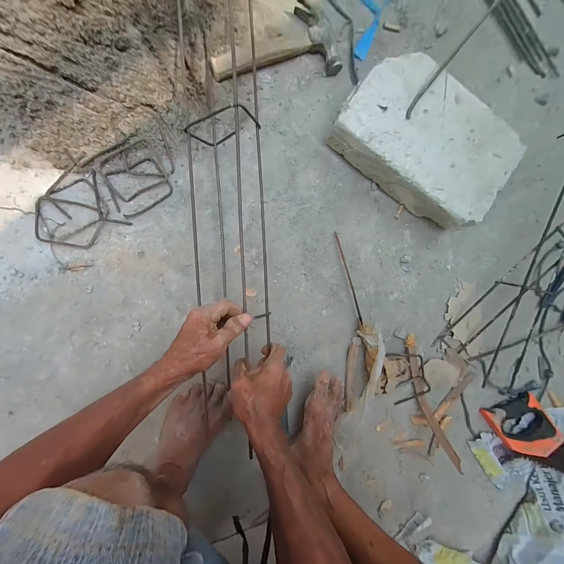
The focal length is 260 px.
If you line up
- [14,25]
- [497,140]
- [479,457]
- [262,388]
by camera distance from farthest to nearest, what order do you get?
1. [479,457]
2. [497,140]
3. [14,25]
4. [262,388]

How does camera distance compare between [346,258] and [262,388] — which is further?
[346,258]

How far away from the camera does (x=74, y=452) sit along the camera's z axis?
0.817 ft

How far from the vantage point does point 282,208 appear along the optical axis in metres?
0.492

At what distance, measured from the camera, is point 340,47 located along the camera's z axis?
1.642 feet

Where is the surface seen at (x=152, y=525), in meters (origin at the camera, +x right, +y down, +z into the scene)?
(-0.070, 0.131, 0.139)

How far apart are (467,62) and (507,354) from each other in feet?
2.105

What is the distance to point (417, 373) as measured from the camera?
533mm

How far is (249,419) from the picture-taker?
0.331 m

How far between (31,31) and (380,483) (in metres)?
0.988

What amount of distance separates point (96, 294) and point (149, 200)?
0.190 metres

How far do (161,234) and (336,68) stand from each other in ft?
1.476

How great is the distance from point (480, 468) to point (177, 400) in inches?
26.49

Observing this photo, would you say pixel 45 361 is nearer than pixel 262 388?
No

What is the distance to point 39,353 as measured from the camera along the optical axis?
0.430 metres

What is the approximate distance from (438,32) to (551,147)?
34.8 cm

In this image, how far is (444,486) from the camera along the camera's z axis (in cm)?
56.5

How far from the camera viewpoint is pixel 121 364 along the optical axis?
17.95 inches

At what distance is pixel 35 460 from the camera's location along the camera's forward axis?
9.41 inches

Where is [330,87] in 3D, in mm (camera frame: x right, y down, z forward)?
(94, -377, 500)

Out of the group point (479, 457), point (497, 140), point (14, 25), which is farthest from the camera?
point (479, 457)

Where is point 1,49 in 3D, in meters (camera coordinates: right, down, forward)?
(-0.410, -0.341, 0.378)

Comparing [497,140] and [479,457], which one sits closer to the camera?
[497,140]
